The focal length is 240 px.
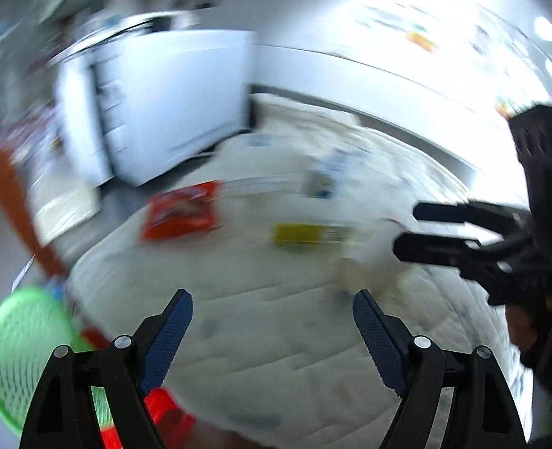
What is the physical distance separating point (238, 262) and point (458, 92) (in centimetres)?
52.5

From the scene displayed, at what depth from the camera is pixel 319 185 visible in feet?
1.111

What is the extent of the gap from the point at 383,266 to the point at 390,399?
0.143 meters

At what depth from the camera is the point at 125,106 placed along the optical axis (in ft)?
0.833

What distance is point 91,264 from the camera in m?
0.234

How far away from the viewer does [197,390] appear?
6.68 inches

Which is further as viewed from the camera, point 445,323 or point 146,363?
point 445,323

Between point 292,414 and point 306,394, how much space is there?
0.024 m

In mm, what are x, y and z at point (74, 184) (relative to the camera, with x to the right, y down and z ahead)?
(-307, -63, 267)

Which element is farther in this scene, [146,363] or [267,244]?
[267,244]

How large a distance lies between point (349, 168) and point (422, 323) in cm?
24.5

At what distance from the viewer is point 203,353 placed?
194mm

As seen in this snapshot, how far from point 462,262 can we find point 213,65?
443 millimetres

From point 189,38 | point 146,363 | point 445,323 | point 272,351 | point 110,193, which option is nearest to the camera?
point 146,363

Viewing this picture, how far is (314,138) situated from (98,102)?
0.433 meters

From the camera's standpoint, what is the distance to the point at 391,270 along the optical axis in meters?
0.238

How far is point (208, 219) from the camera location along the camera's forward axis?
28.4cm

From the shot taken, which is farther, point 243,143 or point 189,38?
point 243,143

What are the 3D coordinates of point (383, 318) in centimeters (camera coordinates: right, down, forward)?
(4.3, 3.7, 8.4)

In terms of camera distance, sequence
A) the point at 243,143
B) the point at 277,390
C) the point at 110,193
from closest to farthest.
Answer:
1. the point at 277,390
2. the point at 110,193
3. the point at 243,143

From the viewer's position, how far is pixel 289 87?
50.5 centimetres

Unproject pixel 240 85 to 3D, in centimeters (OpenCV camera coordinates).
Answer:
(-7.3, -29.3, 44.4)

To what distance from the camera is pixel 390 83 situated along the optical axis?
0.398 m
